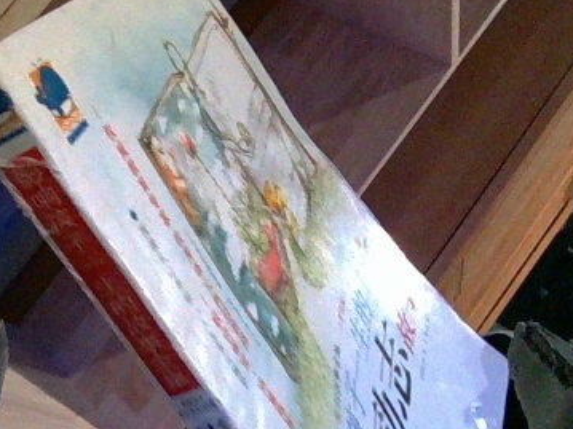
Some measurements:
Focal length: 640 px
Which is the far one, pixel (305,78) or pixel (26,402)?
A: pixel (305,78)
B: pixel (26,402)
A
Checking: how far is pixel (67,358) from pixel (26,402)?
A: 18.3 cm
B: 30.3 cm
A
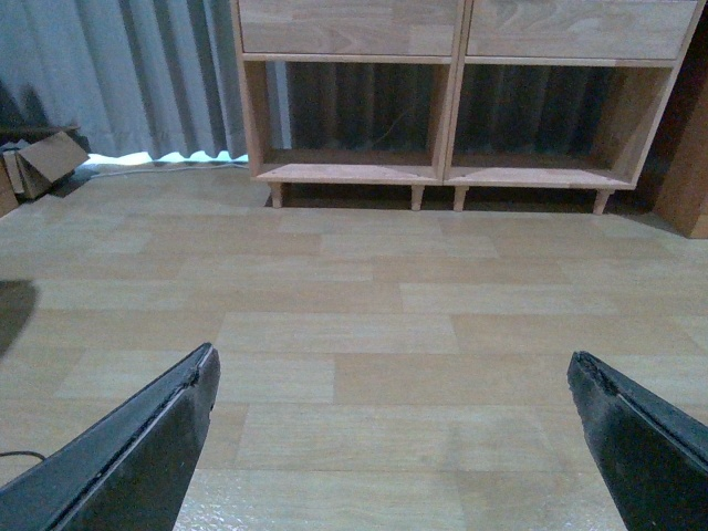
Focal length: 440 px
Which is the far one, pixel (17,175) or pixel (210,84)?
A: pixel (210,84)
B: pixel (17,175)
A
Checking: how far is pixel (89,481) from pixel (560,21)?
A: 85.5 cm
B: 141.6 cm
B
